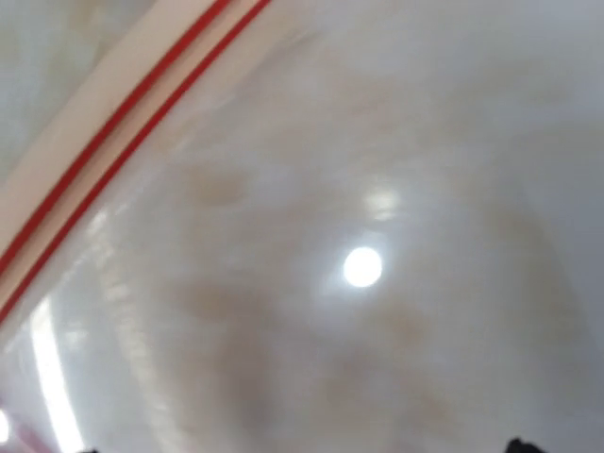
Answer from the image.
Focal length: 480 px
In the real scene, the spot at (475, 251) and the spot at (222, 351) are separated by 88mm, point to point.
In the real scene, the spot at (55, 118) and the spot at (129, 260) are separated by 57mm, point to point.
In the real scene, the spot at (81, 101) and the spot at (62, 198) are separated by 34mm, point to point.
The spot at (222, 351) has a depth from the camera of 151mm.
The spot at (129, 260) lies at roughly 152mm from the camera.
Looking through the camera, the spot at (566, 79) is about 153mm away.
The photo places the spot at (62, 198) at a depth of 153mm.
